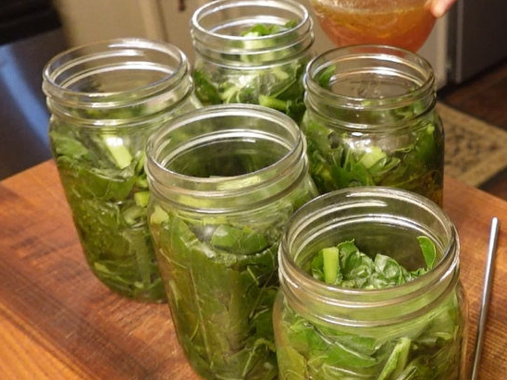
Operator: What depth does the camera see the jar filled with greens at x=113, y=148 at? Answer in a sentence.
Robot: The distance from the camera to the jar filled with greens at x=113, y=148 is 56.7 cm.
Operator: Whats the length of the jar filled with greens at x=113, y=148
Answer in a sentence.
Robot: The span of the jar filled with greens at x=113, y=148 along its longest direction is 14.3 cm.
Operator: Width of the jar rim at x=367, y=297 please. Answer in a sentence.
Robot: Side to side, the width of the jar rim at x=367, y=297 is about 8.7 cm.
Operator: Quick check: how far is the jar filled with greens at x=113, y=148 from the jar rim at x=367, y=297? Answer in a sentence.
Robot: A straight line from the jar filled with greens at x=113, y=148 to the jar rim at x=367, y=297 would be 18.2 cm long.
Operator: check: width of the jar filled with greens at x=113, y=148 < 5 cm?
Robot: no
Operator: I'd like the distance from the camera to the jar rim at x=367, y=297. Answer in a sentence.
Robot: In camera coordinates, the jar rim at x=367, y=297 has a depth of 47.5 cm.
